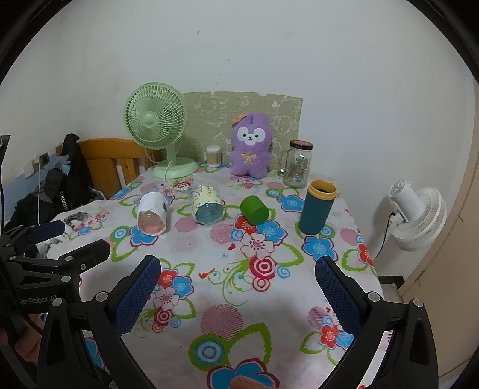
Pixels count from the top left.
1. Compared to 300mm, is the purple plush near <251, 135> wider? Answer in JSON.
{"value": false}
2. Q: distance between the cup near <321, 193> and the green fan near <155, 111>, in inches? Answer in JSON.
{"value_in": 18.7}
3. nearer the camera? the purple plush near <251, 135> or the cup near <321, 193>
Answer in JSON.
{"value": "cup"}
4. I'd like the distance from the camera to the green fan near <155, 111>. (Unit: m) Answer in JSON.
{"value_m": 0.438}
